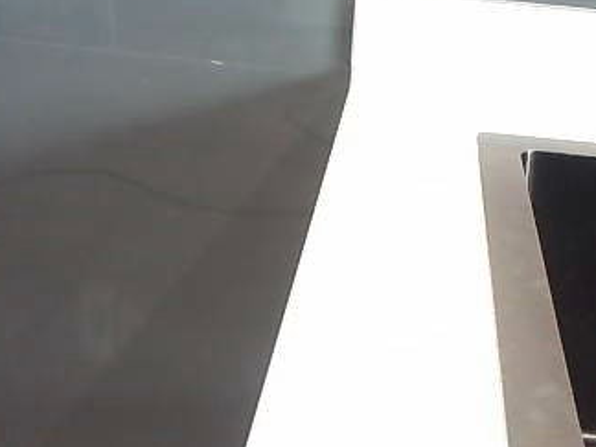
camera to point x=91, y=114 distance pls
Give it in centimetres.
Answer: 66.3 cm from the camera.
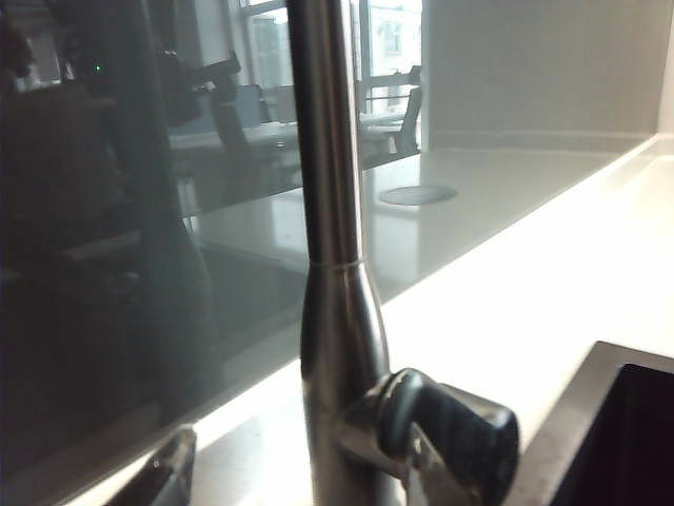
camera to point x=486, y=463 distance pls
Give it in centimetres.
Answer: 16.0 cm from the camera.
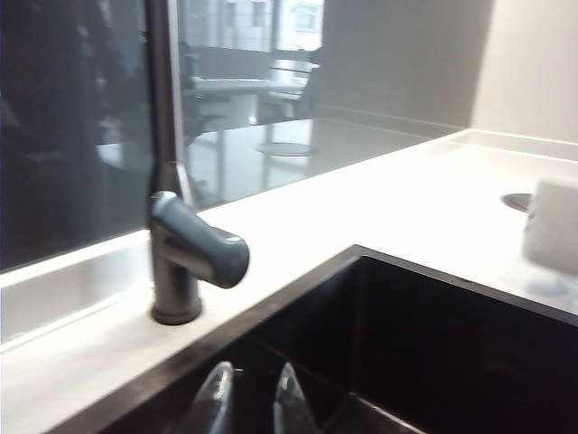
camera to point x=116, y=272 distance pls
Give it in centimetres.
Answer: 38.5 cm from the camera.
